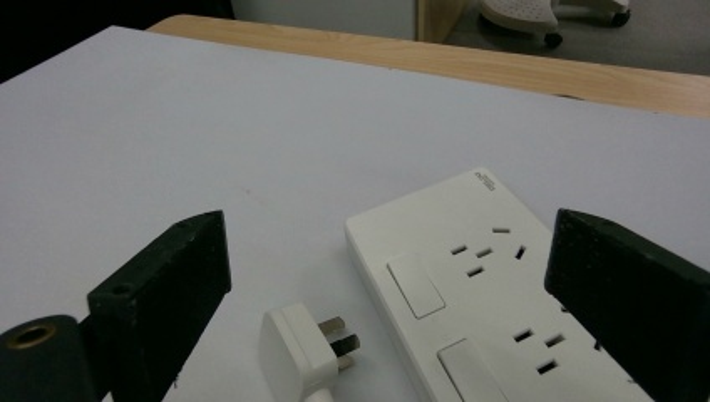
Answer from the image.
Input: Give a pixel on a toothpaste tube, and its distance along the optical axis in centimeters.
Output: I'd need a view that shows the toothpaste tube, and this one doesn't.
Input: closer one? point 412,39 / point 340,250
Reply in plain English.
Output: Point 340,250 is the nearer one.
Input: Locate a white three-pin plug and estimate the distance from the camera (centimeters).
Output: 305,345, 13.2 centimeters
